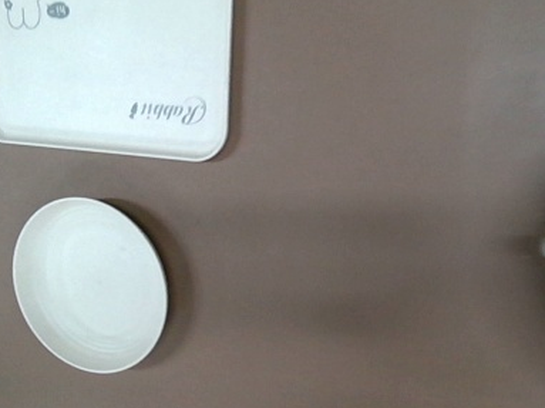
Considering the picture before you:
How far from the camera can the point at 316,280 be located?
54.2 centimetres

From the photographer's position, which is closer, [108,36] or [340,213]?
[340,213]

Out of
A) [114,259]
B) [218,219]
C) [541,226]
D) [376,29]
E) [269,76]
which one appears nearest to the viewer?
[541,226]

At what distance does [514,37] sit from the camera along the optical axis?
451 millimetres

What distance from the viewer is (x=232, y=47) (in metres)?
0.548

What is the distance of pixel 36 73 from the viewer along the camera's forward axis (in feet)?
2.076

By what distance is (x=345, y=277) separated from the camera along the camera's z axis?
0.530 meters

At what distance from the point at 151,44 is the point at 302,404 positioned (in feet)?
1.299

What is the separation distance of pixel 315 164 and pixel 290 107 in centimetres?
5.8

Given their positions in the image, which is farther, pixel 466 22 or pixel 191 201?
pixel 191 201

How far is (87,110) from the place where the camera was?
0.614 meters

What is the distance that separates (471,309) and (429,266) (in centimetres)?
5.6

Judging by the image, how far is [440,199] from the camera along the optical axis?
487 mm

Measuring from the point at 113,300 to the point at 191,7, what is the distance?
0.322 meters

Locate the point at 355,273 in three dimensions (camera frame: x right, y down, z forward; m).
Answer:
(0.080, 0.068, 0.525)

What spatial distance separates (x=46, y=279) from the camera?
2.167 ft

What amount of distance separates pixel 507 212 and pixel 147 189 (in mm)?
364

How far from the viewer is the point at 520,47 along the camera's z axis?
0.450m

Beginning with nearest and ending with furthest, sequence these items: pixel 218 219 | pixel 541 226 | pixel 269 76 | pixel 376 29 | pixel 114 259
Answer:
pixel 541 226 < pixel 376 29 < pixel 269 76 < pixel 218 219 < pixel 114 259

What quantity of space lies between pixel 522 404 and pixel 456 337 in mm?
88

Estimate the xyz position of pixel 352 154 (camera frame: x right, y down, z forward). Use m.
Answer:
(0.075, -0.046, 0.514)

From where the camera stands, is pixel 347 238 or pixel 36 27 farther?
pixel 36 27

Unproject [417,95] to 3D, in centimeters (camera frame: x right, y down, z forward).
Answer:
(12.8, -9.5, 48.6)
